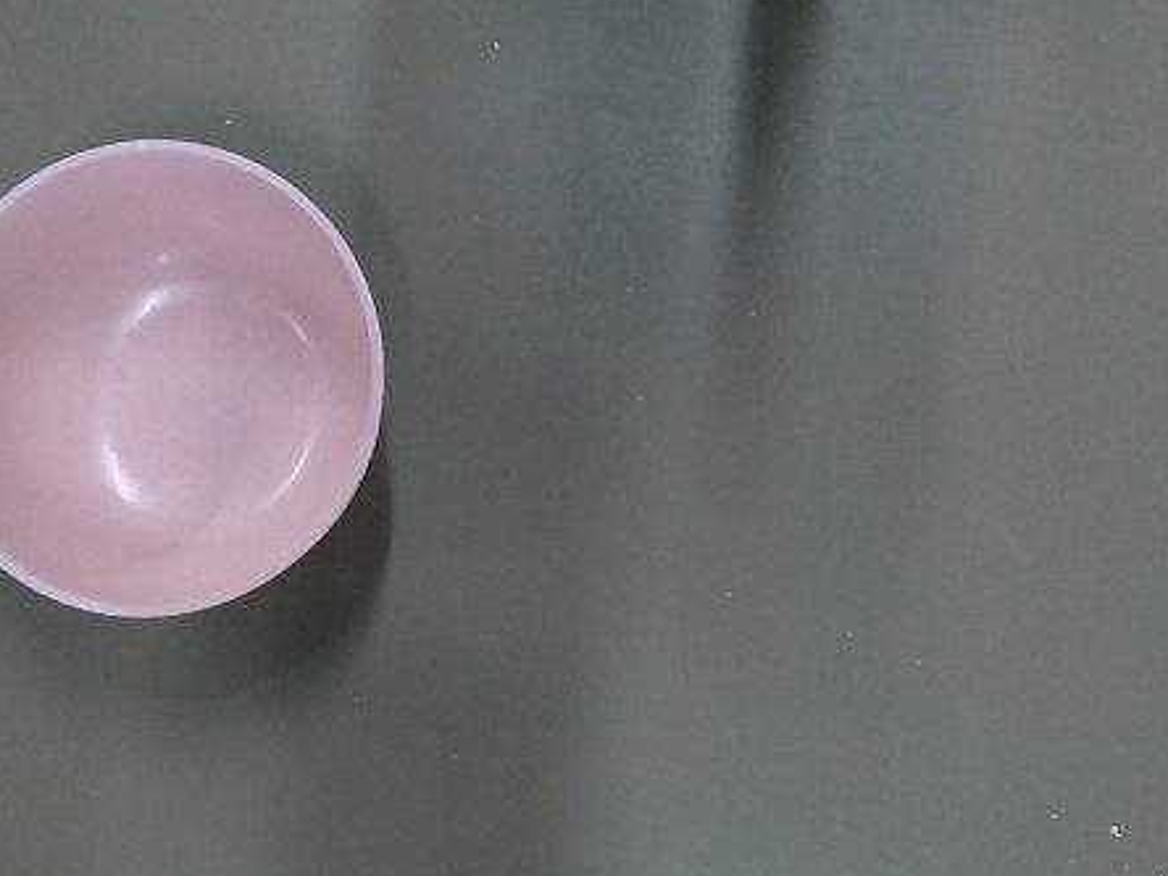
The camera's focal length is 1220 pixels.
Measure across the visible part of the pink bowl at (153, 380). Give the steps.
True span ≈ 13.7 cm
Edges: (149, 140), (149, 616)
Apparent span = 616 − 140 = 476 px
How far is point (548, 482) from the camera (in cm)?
38.8
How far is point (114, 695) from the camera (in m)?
0.394
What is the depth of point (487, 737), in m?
0.385
